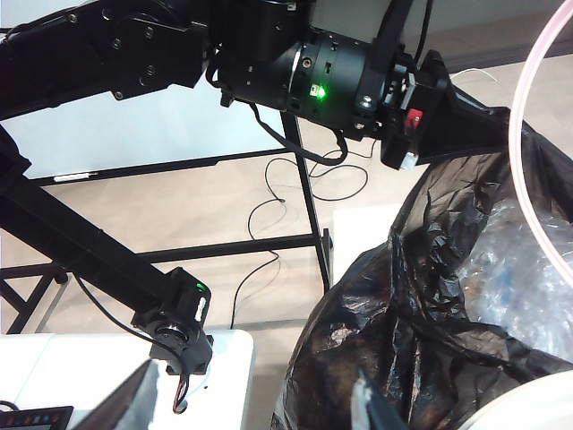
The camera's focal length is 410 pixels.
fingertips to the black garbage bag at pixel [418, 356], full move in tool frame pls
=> Right: 10.4cm, down: 17.7cm, forward: 15.2cm.
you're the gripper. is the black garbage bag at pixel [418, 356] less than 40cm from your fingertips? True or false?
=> True.
